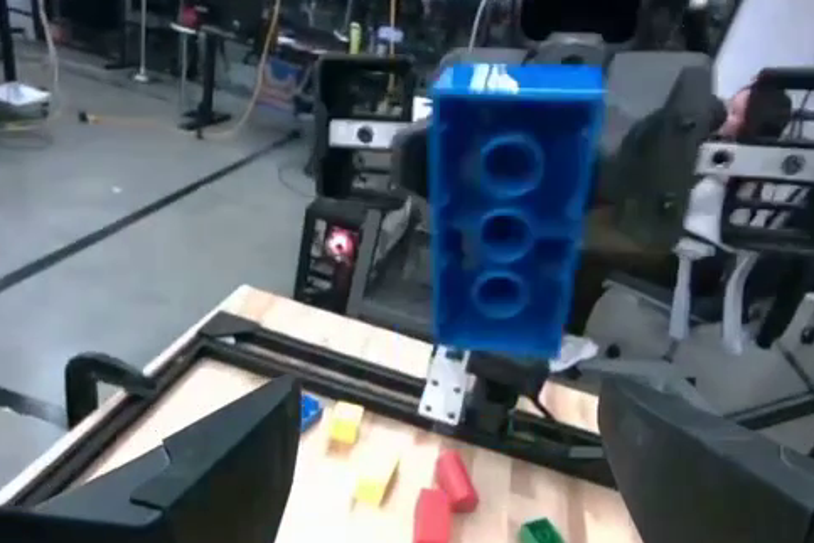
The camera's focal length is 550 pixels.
1. how far left-right is the blue block at (518, 112) relative to the hand
Right 11 mm.
2. How far forward is the blue block at (518, 112), measured from the fingertips along where the gripper points?
13 mm.
3. In the camera on the hand, the blue block at (518, 112) is how much up or down from the gripper center line?
A) down 55 mm
B) up 55 mm
B
